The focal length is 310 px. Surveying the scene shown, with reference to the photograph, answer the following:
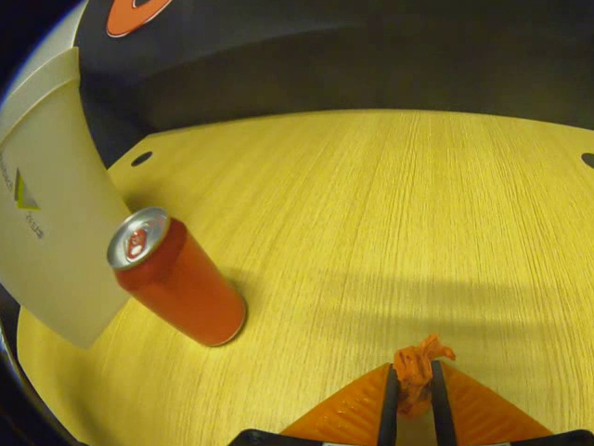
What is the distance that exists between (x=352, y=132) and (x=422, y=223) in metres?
0.221

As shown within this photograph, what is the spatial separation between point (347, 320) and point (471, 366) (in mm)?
97

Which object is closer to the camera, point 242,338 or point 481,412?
point 481,412

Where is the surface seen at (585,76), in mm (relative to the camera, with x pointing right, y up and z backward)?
(394, 279, -239)

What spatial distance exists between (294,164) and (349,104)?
0.570 feet

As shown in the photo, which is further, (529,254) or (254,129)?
(254,129)

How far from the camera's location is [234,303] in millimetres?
219

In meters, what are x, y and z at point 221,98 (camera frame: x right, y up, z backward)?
(-0.163, 0.252, -0.506)

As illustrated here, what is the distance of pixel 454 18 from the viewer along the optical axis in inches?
10.84

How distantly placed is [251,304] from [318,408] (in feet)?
0.510

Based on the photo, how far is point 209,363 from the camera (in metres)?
0.211

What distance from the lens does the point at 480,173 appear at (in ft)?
0.938

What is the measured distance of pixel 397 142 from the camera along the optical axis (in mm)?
368

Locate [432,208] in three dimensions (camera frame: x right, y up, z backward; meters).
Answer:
(0.129, 0.017, -0.266)

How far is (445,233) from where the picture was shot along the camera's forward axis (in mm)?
238

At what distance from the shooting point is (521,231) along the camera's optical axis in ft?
0.701

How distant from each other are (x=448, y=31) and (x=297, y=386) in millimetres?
485

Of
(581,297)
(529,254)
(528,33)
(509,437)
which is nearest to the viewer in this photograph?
(509,437)

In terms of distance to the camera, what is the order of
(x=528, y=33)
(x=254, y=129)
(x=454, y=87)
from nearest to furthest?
(x=528, y=33) → (x=454, y=87) → (x=254, y=129)

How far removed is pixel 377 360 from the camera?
0.177m

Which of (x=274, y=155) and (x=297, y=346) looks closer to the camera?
(x=297, y=346)

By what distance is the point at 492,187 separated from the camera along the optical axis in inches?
10.43

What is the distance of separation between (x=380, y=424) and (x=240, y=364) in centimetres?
15.3
